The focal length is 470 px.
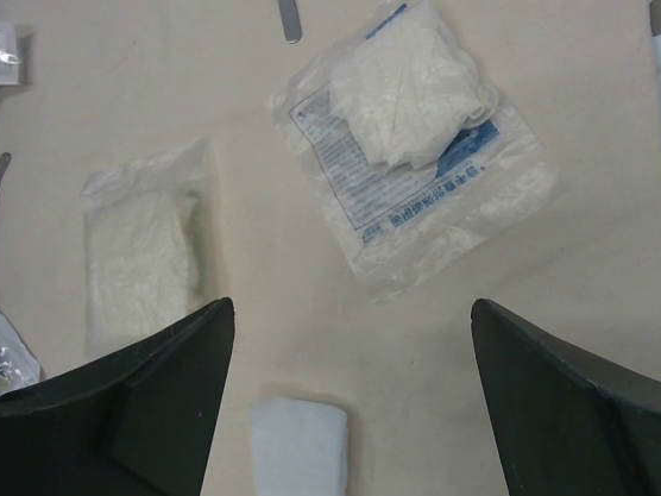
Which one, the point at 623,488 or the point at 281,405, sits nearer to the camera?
the point at 623,488

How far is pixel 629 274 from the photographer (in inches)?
7.02

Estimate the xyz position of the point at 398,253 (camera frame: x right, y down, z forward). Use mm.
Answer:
(32, 3, 220)

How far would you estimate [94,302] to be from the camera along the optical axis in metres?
0.275

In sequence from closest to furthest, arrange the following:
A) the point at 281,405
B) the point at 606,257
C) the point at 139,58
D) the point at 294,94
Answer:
the point at 606,257
the point at 281,405
the point at 294,94
the point at 139,58

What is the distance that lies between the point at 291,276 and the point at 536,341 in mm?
157

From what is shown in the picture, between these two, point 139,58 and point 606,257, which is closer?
point 606,257

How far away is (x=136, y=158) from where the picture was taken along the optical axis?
1.000 feet

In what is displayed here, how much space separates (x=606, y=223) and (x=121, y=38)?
32.1 centimetres

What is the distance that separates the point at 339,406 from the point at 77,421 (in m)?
0.169

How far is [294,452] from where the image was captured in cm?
22.1

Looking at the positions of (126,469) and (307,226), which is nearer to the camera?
(126,469)

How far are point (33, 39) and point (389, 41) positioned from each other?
30.2 centimetres

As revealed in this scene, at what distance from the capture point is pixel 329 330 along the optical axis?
23.1 cm

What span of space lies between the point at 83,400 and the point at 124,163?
26.7 centimetres

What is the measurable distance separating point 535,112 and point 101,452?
201 mm

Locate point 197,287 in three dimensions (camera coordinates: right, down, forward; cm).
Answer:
(-7.2, 2.1, 25.9)

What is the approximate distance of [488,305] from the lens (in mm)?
135

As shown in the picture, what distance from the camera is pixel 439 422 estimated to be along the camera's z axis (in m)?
0.203

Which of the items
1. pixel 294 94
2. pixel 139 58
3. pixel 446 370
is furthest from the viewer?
pixel 139 58

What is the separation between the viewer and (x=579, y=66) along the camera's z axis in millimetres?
196

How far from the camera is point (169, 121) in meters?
0.297

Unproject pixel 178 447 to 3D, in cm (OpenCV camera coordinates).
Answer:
(-3.3, 4.4, 10.4)
